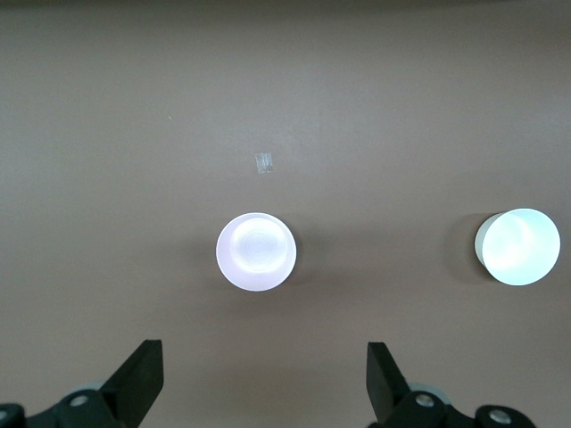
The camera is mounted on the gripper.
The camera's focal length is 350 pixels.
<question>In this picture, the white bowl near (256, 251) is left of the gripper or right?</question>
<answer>left</answer>
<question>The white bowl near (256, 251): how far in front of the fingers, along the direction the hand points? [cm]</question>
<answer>39.3</answer>
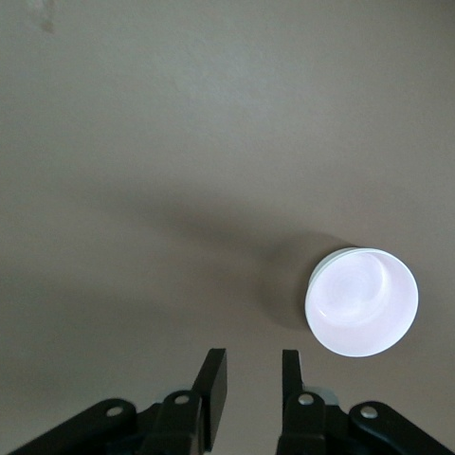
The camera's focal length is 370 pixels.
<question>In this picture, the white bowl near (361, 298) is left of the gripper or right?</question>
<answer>right</answer>
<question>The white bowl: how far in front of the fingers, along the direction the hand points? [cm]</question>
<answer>25.3</answer>
